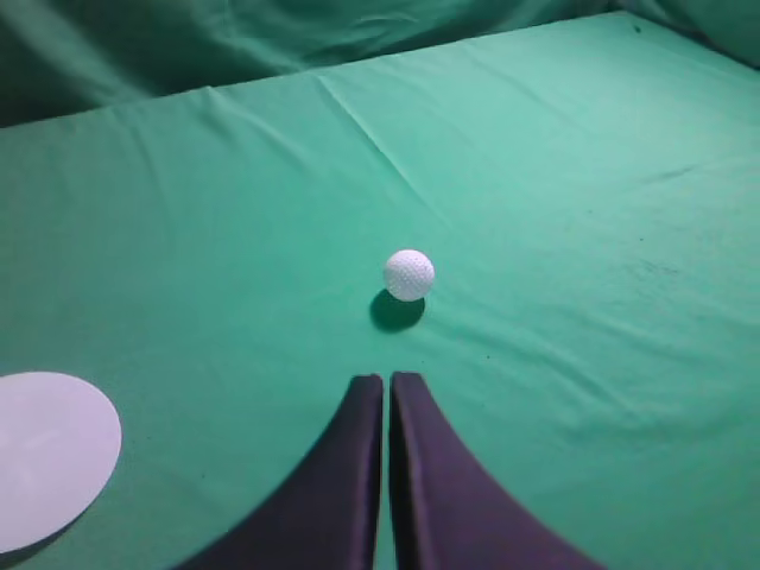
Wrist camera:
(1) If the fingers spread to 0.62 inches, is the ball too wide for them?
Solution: yes
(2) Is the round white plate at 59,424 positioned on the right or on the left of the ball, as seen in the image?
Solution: left
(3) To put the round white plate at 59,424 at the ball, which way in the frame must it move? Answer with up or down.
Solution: up
